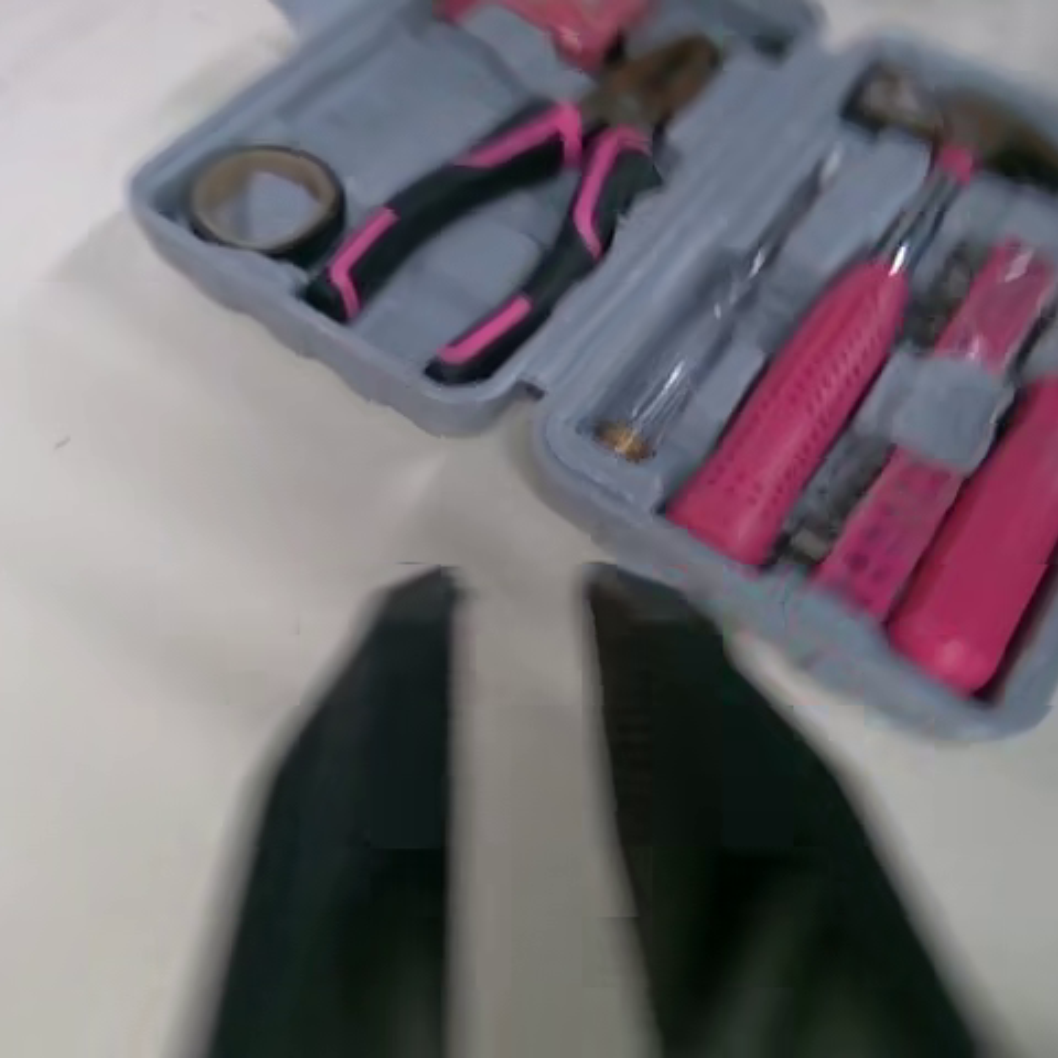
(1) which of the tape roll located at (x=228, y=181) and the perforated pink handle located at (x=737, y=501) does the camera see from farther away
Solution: I'd go with the tape roll.
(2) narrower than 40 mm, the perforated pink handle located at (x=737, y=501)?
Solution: Yes.
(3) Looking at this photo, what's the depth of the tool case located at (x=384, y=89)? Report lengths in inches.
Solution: Depth: 10.1 in.
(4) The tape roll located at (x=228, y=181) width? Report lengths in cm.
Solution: About 4.2 cm.
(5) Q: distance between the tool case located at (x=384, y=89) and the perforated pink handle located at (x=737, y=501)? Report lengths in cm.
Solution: My estimate is 16.1 cm.
